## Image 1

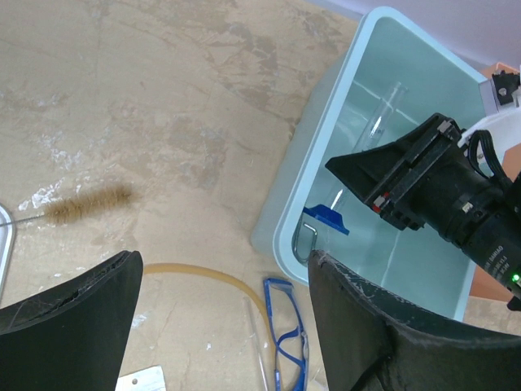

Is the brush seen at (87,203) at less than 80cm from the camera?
yes
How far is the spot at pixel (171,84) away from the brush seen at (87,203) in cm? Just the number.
17.1
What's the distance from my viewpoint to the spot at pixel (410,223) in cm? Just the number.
33.4
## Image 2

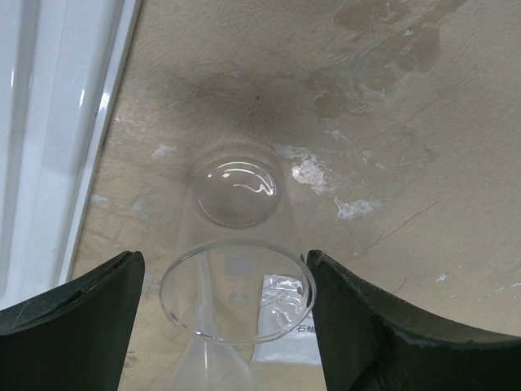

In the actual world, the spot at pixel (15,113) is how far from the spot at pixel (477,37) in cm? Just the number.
19.6
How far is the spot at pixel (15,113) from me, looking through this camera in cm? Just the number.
14.1
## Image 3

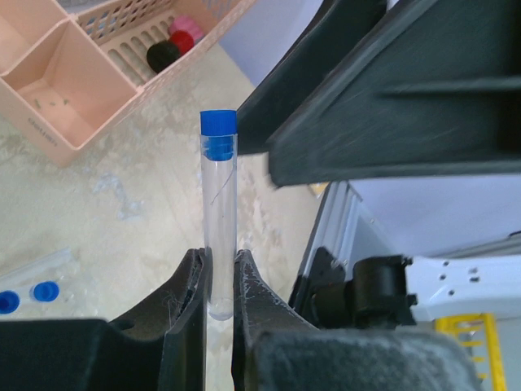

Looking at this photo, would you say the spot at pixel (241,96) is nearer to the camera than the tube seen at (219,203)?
no
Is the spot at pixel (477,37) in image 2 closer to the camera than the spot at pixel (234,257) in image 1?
yes
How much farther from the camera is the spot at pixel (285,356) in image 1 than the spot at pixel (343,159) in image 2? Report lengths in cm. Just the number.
25.4
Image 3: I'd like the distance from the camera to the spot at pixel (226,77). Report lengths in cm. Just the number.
57.1
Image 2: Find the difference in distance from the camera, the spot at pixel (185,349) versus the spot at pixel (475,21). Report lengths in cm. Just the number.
11.4
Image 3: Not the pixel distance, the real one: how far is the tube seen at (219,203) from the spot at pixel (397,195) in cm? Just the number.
64.3
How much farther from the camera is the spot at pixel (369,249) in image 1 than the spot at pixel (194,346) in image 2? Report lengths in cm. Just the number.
23.3
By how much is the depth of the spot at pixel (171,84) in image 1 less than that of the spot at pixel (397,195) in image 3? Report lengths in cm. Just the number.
28.5
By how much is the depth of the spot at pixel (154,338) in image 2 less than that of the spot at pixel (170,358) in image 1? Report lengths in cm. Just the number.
13.1
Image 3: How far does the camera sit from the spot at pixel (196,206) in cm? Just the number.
43.1
